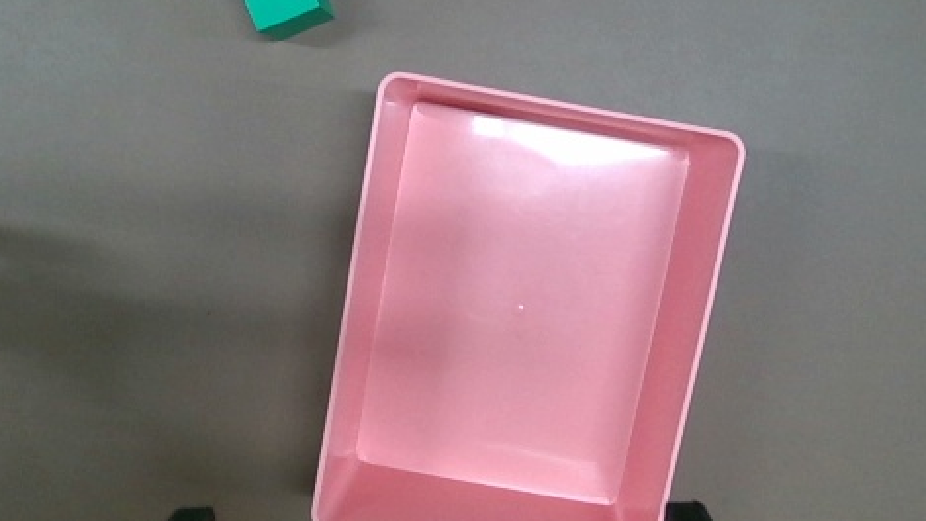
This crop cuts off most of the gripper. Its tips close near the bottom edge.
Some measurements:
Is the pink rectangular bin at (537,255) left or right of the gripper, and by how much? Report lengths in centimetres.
right by 5.1
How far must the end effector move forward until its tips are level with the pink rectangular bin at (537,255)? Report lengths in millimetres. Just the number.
440
